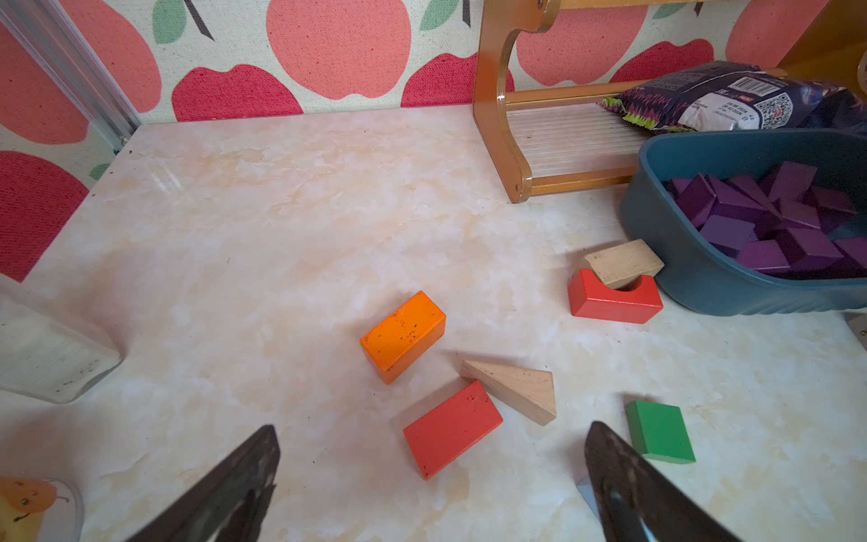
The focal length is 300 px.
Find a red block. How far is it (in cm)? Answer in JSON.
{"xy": [440, 435], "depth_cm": 19.2}
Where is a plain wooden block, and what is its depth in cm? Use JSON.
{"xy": [618, 264], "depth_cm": 24.9}
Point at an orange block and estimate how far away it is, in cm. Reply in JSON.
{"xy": [411, 330], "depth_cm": 21.8}
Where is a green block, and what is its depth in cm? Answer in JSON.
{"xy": [657, 427], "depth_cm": 19.5}
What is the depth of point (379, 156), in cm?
38.0
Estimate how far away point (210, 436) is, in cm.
20.6
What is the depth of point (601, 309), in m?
0.241
